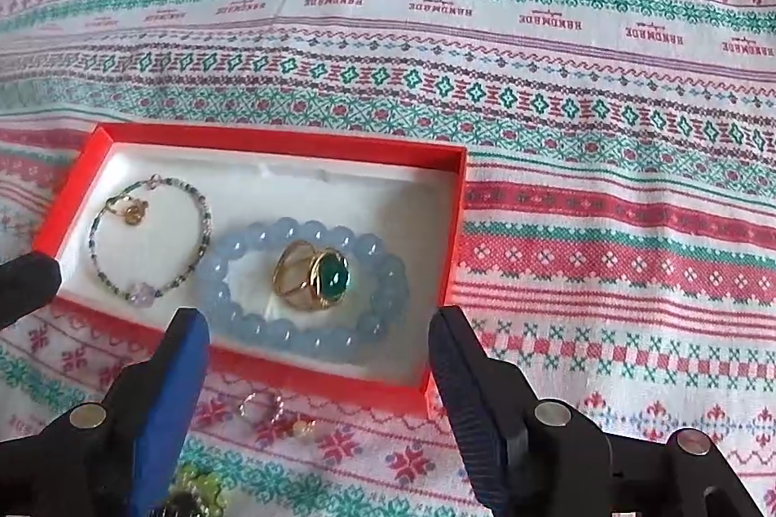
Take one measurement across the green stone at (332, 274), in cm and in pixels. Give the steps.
True size: about 1.8 cm
Edge pixels: (332, 252), (332, 302)
Apparent size = 302 - 252 = 50 px
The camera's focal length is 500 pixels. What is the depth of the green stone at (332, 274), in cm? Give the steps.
Depth = focal length * true size / apparent size = 500 * 1.8 / 50 = 18.0 cm
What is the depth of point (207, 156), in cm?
22.6
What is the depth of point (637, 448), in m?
0.067
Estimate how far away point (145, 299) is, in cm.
19.9
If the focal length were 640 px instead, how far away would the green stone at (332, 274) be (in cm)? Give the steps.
Depth = focal length * true size / apparent size = 640 * 1.8 / 50 = 23.0 cm
